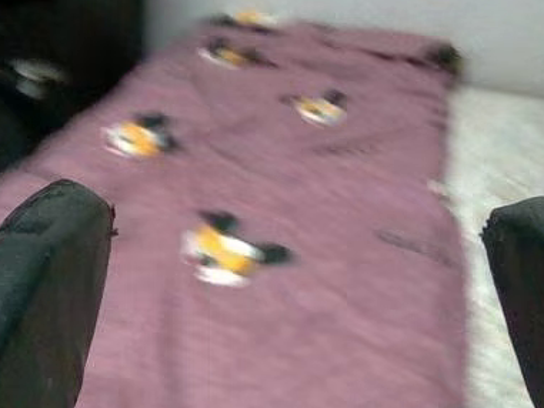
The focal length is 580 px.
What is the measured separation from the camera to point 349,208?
2.555ft

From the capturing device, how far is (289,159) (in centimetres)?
88.3

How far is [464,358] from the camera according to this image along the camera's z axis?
1.903ft

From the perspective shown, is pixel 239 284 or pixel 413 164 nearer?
pixel 239 284

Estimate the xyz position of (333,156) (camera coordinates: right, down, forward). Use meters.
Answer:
(0.094, -0.074, 0.897)

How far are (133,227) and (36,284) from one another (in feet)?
2.148

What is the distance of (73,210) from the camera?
3.32 inches

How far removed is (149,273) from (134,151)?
289 millimetres

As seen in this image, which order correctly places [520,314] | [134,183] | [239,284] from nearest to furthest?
[520,314] < [239,284] < [134,183]

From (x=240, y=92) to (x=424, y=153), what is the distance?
1.166ft

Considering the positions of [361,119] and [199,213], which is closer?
[199,213]

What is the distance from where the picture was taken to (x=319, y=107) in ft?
3.394

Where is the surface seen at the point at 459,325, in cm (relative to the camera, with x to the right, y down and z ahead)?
(19.6, 12.8, 61.8)

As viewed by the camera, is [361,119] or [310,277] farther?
[361,119]

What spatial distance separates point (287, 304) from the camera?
0.614 m

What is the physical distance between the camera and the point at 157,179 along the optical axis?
2.651 feet

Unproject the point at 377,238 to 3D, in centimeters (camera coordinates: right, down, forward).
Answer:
(13.1, 4.3, 72.6)

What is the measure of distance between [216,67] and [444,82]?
458mm

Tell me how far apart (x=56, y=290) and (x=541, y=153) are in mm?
1081

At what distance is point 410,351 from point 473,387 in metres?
0.069

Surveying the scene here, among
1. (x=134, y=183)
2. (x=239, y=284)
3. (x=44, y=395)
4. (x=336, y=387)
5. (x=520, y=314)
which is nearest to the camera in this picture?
(x=44, y=395)

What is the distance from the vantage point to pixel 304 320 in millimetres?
594

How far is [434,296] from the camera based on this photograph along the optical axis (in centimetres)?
64.3
